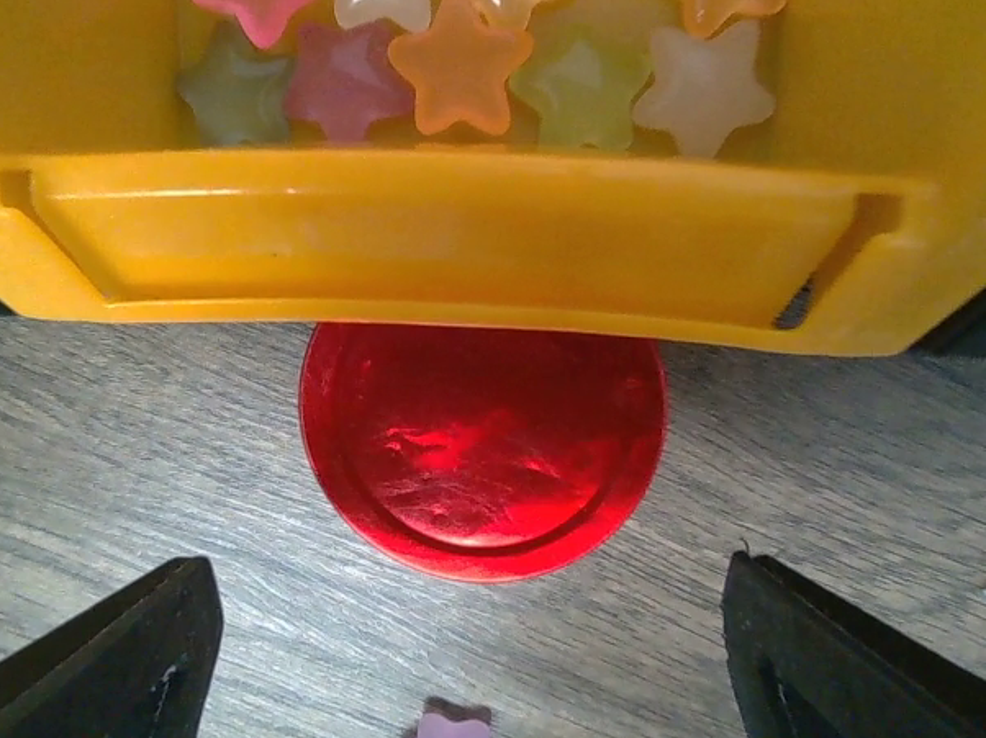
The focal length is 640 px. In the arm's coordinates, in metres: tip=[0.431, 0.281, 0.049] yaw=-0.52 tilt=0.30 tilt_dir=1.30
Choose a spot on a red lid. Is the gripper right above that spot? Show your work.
Red lid: pixel (485, 454)
Going straight down, the gripper lands at: (476, 542)
Gap right in the picture ~ 0.001 m
Gap up in the picture ~ 0.016 m
Picture right, in the arm's axes = (cos(yaw), sin(yaw)) = (cos(-0.52), sin(-0.52)) = (0.868, -0.497)
Picture up, in the arm's axes = (-sin(yaw), cos(yaw)) = (0.497, 0.868)
Move = gap right * picture right + gap up * picture up = 0.001 * (0.868, -0.497) + 0.016 * (0.497, 0.868) = (0.009, 0.013) m
Goal = tip + move = (0.431, 0.281) + (0.009, 0.013) = (0.440, 0.294) m
Length of the move = sqrt(0.009**2 + 0.013**2) = 0.016 m
Lined up (within 0.02 m)? 0.016 < 0.02, so yes
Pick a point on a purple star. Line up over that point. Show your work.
Purple star: pixel (348, 85)
Going straight down, the gripper lands at: (476, 542)
Gap right in the picture ~ -0.021 m
Gap up in the picture ~ 0.078 m
Picture right, in the arm's axes = (cos(yaw), sin(yaw)) = (cos(-0.52), sin(-0.52)) = (0.868, -0.497)
Picture up, in the arm's axes = (-sin(yaw), cos(yaw)) = (0.497, 0.868)
Move = gap right * picture right + gap up * picture up = -0.021 * (0.868, -0.497) + 0.078 * (0.497, 0.868) = (0.021, 0.078) m
Goal = tip + move = (0.431, 0.281) + (0.021, 0.078) = (0.452, 0.359) m
Length of the move = sqrt(0.021**2 + 0.078**2) = 0.081 m
Already lined up (within 0.02 m)? 0.081 >= 0.02, so no
